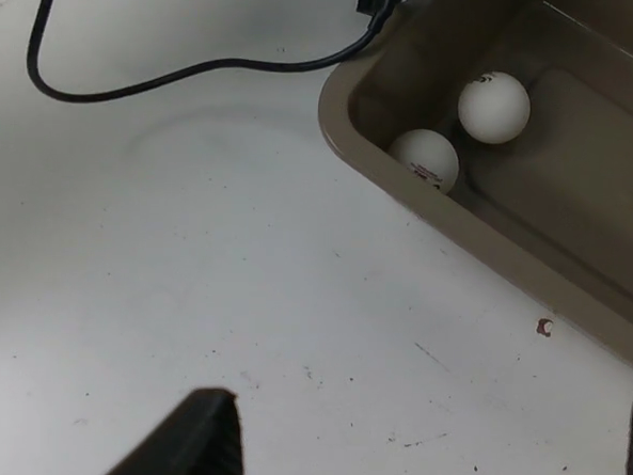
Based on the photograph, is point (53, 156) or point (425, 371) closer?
point (425, 371)

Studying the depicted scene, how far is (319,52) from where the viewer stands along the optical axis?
575 millimetres

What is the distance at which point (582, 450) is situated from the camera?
19.21 inches

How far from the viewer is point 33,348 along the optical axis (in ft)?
1.66

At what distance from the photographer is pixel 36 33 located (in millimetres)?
554

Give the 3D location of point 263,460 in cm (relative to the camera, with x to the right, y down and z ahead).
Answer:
(-2.6, 11.0, 48.5)

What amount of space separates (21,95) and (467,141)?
252mm

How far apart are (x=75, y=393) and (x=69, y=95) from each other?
0.17 metres

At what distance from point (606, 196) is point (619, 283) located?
0.05m

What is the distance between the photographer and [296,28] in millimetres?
581

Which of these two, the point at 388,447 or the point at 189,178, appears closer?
the point at 388,447

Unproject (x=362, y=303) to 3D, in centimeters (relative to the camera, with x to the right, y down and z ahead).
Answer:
(2.4, 3.5, 51.6)

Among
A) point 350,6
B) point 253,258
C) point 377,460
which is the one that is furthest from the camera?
point 350,6

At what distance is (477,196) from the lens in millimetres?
539

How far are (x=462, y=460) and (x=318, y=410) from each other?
0.252ft

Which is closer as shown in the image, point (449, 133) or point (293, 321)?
point (293, 321)

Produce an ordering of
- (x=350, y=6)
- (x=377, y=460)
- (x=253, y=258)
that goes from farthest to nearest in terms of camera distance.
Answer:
(x=350, y=6), (x=253, y=258), (x=377, y=460)

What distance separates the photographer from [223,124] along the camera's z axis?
555 mm

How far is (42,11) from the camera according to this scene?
554mm

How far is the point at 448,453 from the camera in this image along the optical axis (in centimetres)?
48.7

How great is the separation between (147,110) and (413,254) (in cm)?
17.2

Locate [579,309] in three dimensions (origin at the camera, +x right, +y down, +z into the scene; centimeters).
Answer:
(11.6, 3.2, 42.2)

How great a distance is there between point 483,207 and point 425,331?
80 mm
